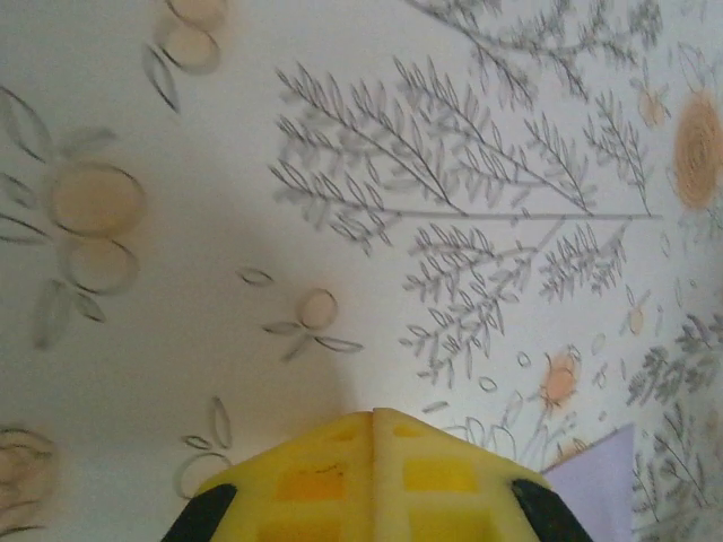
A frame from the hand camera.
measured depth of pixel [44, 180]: 0.06 m
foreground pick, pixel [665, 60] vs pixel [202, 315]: pixel [202, 315]
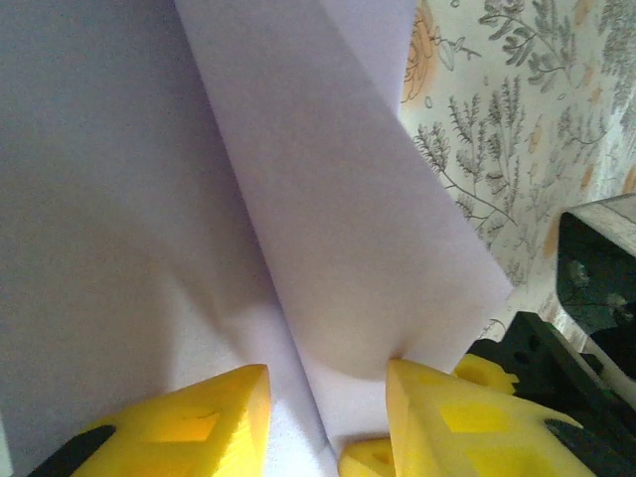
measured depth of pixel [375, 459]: 0.12 m
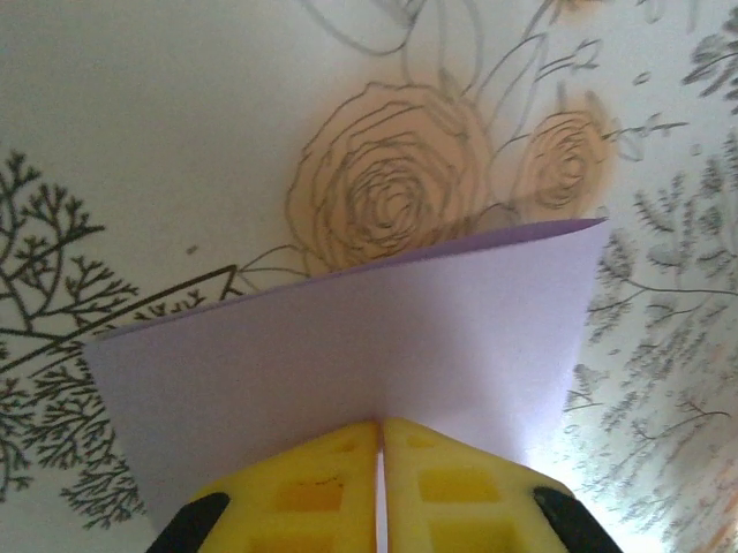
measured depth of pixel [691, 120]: 0.11 m
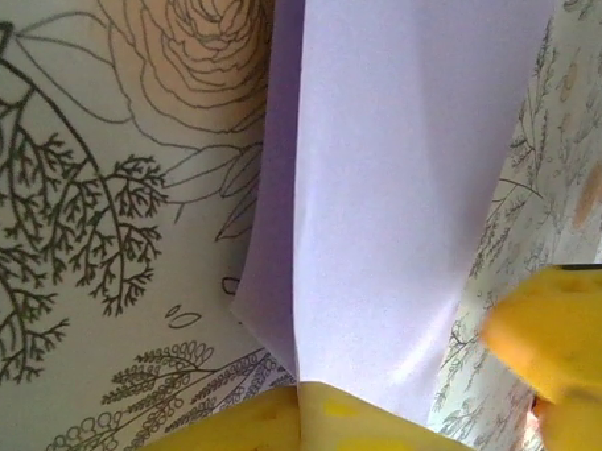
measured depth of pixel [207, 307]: 0.09 m
